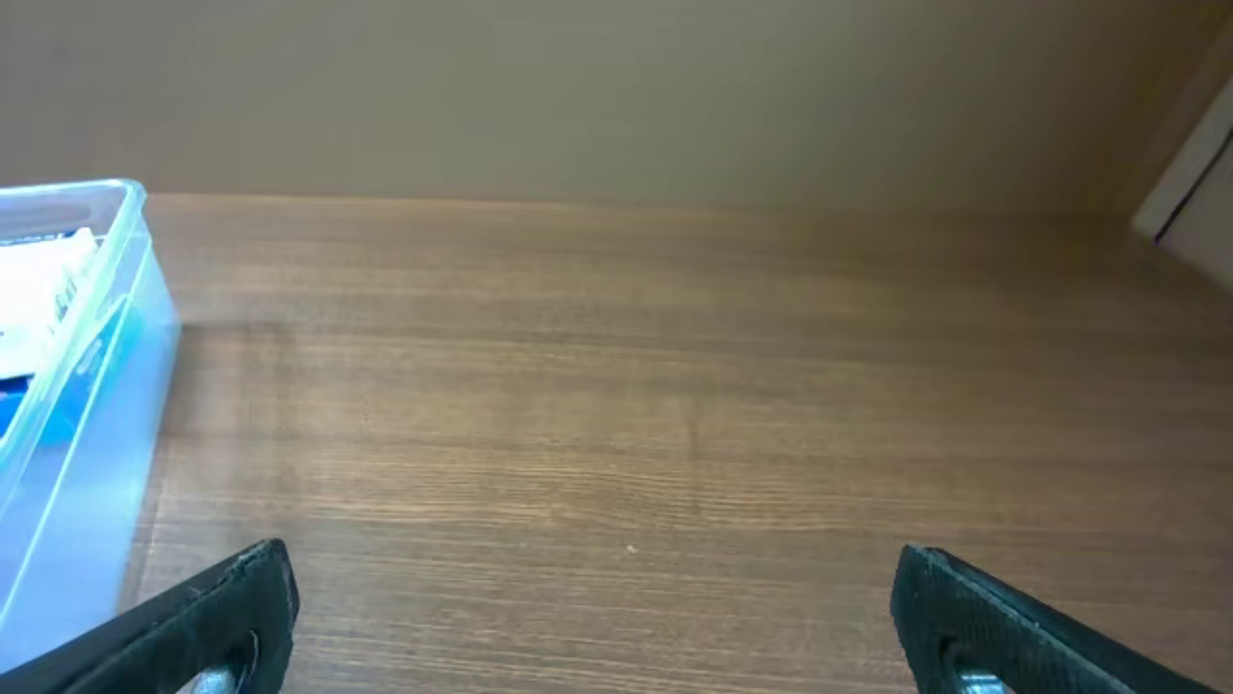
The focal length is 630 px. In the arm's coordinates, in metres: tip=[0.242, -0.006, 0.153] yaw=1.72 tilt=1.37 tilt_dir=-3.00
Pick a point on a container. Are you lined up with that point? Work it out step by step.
Container: at (83, 427)
Spot straight below the gripper: below the image
Gap right in the image: about -0.213 m
Gap up in the image: about 0.129 m
Image right, in the arm's axes = (cos(yaw), sin(yaw)) = (cos(1.72), sin(1.72)) = (-0.149, 0.989)
Image up, in the arm's axes = (-sin(yaw), cos(yaw)) = (-0.989, -0.149)
Move = gap right * image right + gap up * image up = -0.213 * (-0.149, 0.989) + 0.129 * (-0.989, -0.149) = (-0.096, -0.230) m
Goal = tip + move = (0.242, -0.006) + (-0.096, -0.230) = (0.146, -0.236) m
Distance to move = sqrt((-0.096)^2 + (-0.230)^2) = 0.249 m
Lined up (within 0.02 m)? 0.249 >= 0.02, so no
